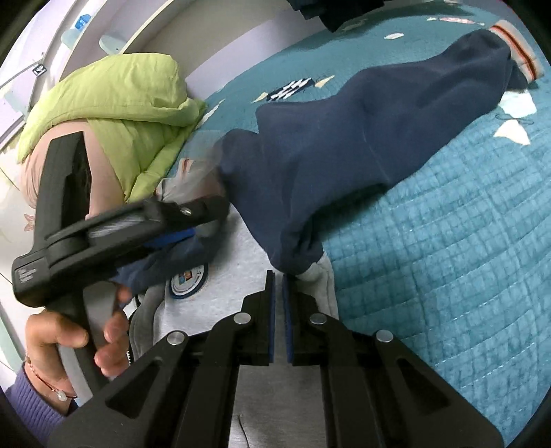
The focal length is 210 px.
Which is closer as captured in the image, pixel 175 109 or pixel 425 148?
pixel 425 148

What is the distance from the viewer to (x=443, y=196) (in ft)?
0.334

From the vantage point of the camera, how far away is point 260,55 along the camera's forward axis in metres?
0.579

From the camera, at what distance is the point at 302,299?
96mm

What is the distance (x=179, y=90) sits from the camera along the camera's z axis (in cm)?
41.3

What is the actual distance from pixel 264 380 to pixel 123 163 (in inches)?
17.51

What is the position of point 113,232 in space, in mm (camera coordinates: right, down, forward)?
(-86, 4, 90)

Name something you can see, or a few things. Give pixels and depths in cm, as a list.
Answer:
- round chest badge (187, 280): 18.5 cm
- lime green puffer jacket (113, 100): 28.8 cm
- grey sweatshirt (238, 248): 17.6 cm
- teal bedspread (430, 261): 9.1 cm

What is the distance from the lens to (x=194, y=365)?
2.44 inches

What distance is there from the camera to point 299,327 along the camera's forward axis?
0.254 ft

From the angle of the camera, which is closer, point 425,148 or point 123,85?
point 425,148

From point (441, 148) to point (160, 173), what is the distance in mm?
478

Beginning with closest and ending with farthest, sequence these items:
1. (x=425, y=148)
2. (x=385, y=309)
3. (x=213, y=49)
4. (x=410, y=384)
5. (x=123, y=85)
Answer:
(x=410, y=384) → (x=385, y=309) → (x=425, y=148) → (x=123, y=85) → (x=213, y=49)

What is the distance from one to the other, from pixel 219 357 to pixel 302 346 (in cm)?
3.0

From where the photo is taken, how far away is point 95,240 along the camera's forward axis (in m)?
0.084

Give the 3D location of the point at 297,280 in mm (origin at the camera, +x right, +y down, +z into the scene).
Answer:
(13, 32, 121)

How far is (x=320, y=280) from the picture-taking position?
4.68 inches
